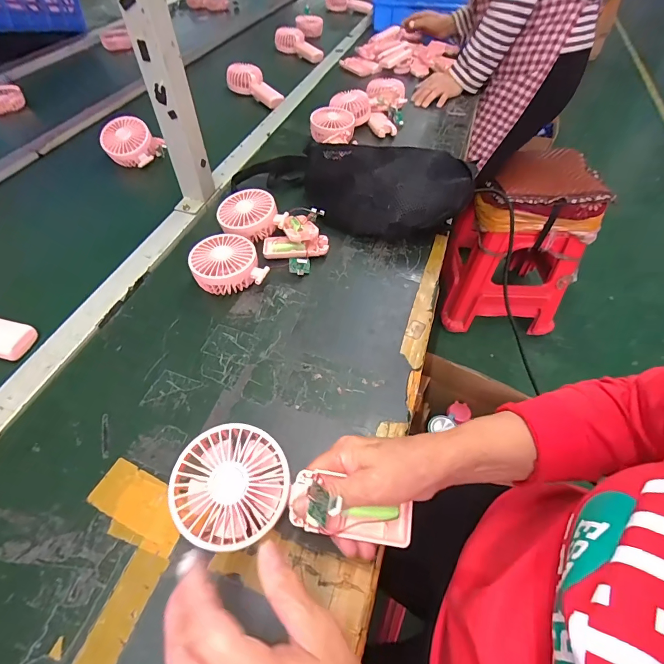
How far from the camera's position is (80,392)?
414mm

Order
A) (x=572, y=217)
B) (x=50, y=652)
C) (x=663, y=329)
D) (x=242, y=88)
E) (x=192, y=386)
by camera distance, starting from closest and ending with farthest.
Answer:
(x=50, y=652) < (x=192, y=386) < (x=242, y=88) < (x=572, y=217) < (x=663, y=329)

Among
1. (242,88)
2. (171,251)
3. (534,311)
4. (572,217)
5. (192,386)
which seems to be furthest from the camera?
(534,311)

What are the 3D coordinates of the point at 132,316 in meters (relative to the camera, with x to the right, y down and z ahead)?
(-0.258, -0.020, 0.483)

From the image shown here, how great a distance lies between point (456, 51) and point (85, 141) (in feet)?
3.24

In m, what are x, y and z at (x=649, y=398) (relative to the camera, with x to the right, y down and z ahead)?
(0.254, 0.053, 0.299)

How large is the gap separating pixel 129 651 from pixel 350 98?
0.88 meters

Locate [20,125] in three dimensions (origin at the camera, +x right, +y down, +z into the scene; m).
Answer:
(-0.684, -0.453, 0.820)

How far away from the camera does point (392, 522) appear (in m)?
0.29

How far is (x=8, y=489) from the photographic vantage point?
353 mm

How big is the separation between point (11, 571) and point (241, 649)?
0.833 feet

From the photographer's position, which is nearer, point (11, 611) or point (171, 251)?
point (11, 611)

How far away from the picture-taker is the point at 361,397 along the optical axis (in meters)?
0.41

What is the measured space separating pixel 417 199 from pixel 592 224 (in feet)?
2.66

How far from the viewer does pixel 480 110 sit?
3.121 ft

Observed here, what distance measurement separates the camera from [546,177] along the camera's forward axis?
1062 mm

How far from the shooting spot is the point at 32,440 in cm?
38.1

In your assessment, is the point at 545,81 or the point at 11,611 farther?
the point at 545,81

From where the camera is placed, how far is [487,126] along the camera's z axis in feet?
3.16

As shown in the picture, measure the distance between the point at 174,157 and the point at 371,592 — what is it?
23.89 inches

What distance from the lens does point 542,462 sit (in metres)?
0.31

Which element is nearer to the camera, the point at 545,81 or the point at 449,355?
the point at 545,81

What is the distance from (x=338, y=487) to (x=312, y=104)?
0.80 m
